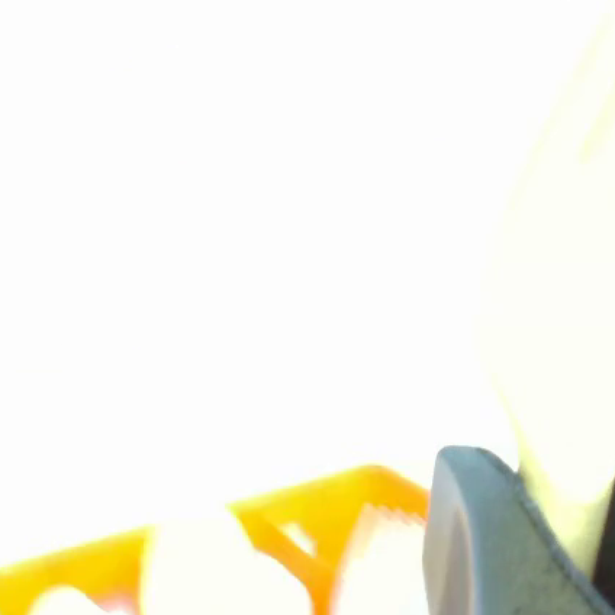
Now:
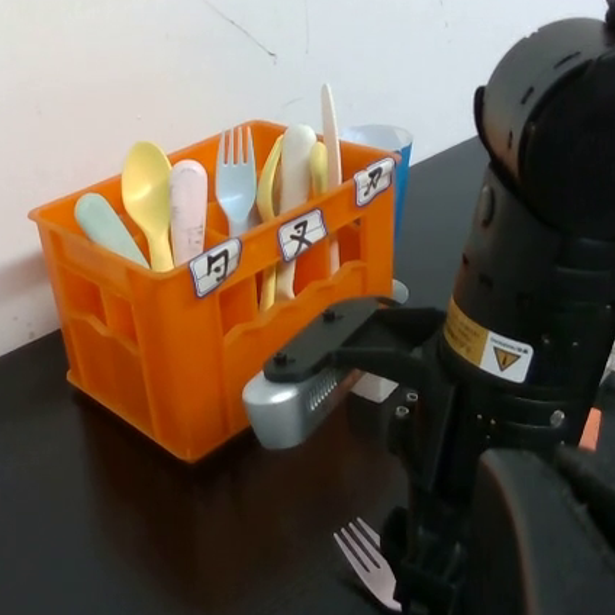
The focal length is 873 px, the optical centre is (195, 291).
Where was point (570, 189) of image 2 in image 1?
out of view
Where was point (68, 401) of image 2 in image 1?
out of view
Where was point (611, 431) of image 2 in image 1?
out of view
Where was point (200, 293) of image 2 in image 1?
out of view
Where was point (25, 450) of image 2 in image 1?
out of view
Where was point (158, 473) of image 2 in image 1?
out of view
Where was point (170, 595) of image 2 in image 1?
out of view
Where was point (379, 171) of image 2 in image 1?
out of view
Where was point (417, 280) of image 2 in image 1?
out of view
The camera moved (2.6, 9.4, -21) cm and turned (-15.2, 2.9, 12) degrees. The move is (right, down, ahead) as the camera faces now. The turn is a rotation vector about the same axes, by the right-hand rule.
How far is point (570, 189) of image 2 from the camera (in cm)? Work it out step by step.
Match in image 1: out of view, so can't triangulate
Estimated depth ≈ 26.0 cm
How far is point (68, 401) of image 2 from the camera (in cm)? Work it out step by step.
Match in image 1: out of view, so can't triangulate
Estimated depth ≈ 59.9 cm
